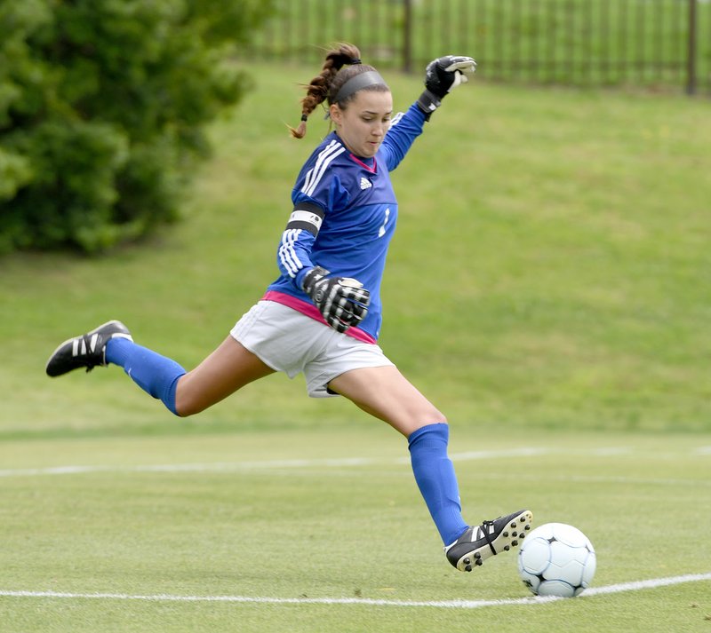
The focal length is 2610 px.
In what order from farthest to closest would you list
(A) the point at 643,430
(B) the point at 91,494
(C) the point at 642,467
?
1. (A) the point at 643,430
2. (C) the point at 642,467
3. (B) the point at 91,494

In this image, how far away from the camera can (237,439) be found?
30781 millimetres

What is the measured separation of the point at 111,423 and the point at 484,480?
46.0 ft

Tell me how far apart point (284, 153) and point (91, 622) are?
4447 cm

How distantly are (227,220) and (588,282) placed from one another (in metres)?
7.76

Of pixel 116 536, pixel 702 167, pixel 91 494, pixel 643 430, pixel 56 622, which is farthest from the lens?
pixel 702 167

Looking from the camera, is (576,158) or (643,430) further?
(576,158)

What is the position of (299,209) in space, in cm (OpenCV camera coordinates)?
(-25, -47, 1157)

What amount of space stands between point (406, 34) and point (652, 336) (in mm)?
16270

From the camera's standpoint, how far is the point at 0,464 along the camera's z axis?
2358cm

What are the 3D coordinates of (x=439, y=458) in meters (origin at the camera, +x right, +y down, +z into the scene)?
(0.36, 0.61, 11.30)

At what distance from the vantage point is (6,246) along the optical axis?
142 feet

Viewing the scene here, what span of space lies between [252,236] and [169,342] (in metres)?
8.21

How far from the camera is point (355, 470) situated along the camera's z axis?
23016 millimetres

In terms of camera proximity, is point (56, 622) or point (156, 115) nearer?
point (56, 622)

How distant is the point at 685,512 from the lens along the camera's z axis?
1702cm

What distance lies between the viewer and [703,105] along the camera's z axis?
58250 millimetres

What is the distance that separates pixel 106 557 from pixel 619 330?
99.7ft

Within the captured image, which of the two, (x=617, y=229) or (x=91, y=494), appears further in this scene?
(x=617, y=229)

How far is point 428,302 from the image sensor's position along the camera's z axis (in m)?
44.3

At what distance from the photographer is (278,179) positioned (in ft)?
171

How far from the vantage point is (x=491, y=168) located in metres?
52.6

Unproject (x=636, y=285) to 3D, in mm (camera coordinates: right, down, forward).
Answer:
(4905, -542, 45594)
